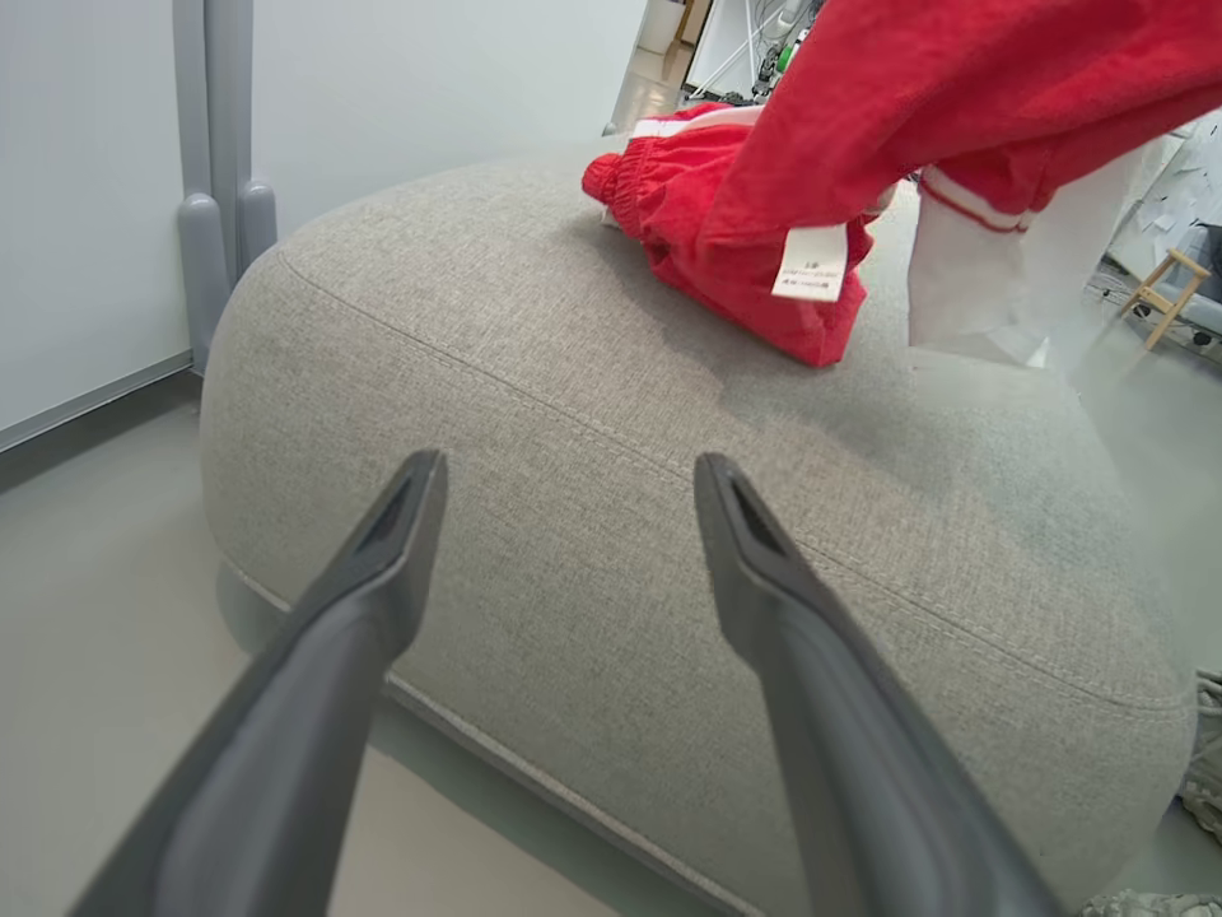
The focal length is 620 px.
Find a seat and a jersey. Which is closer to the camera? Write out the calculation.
Seat: pixel (629, 508), depth: about 27.3 cm
Jersey: pixel (985, 88), depth: about 20.7 cm
Depths: 20.7 < 27.3
Answer: jersey
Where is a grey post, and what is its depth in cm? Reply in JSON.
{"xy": [214, 192], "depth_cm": 57.3}
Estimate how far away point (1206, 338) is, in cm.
244.2
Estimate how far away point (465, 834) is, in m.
0.43
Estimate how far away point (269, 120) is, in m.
0.58
